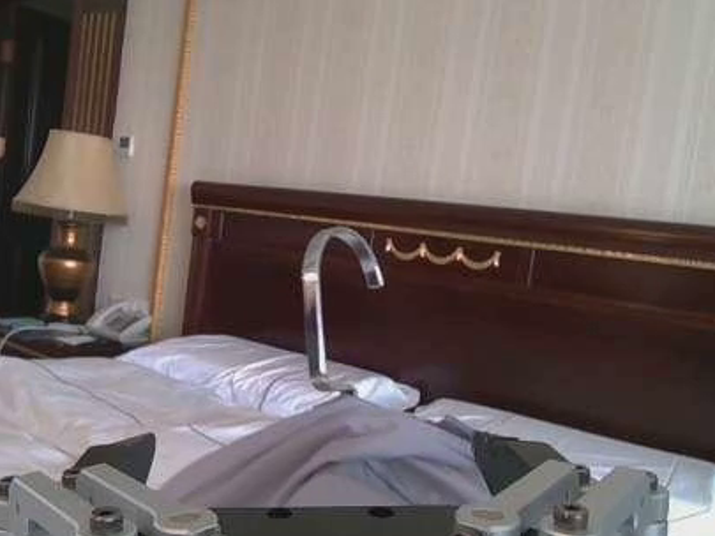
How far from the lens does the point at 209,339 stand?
87.12 inches

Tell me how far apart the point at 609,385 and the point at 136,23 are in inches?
88.16

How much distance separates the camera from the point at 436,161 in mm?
2098

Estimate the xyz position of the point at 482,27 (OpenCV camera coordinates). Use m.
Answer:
(0.350, -0.683, 2.040)

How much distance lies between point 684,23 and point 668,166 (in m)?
0.345

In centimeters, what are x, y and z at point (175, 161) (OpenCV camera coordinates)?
(-70.7, -41.4, 265.1)

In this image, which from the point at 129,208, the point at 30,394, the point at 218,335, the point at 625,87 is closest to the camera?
the point at 30,394

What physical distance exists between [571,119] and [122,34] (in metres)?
1.884

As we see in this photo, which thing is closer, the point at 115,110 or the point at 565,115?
the point at 565,115

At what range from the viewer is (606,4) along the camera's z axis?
187.7 cm

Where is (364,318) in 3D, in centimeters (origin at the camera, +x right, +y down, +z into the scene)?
(1.7, 15.6, 215.6)

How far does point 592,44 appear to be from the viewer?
189.0 centimetres

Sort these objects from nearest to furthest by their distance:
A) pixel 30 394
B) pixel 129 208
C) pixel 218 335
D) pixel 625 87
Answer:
pixel 30 394 < pixel 625 87 < pixel 218 335 < pixel 129 208

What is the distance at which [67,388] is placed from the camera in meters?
1.473

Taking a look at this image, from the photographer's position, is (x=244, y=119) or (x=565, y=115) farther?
(x=244, y=119)

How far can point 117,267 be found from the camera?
281.3 centimetres

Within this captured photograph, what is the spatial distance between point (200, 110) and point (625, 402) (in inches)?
69.25

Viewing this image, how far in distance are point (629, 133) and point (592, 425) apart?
2.442 feet

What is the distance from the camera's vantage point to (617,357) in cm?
178.7

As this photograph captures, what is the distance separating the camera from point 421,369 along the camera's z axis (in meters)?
2.057

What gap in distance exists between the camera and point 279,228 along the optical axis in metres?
2.320

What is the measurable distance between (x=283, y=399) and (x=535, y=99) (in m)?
1.057

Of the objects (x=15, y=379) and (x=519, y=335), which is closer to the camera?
(x=15, y=379)
